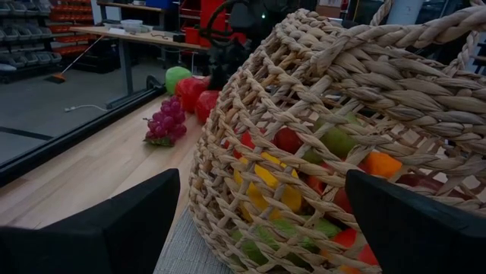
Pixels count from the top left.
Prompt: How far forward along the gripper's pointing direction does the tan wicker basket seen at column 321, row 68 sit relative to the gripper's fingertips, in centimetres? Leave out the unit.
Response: 5.1

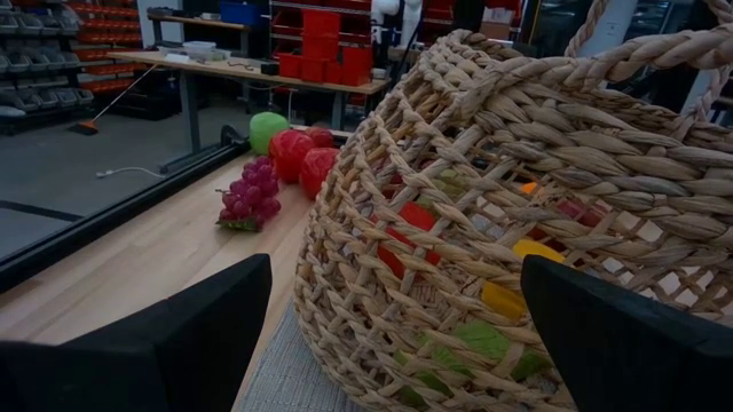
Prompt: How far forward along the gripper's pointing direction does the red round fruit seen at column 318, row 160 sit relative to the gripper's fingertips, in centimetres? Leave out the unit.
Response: 42.8

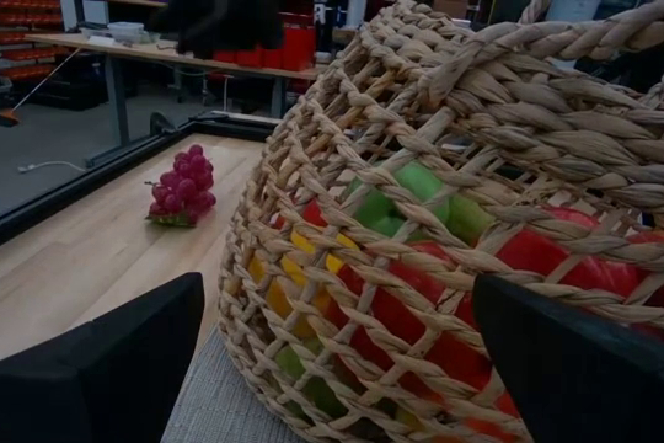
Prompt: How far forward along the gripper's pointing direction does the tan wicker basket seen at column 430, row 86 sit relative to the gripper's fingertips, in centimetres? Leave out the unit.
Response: 4.4

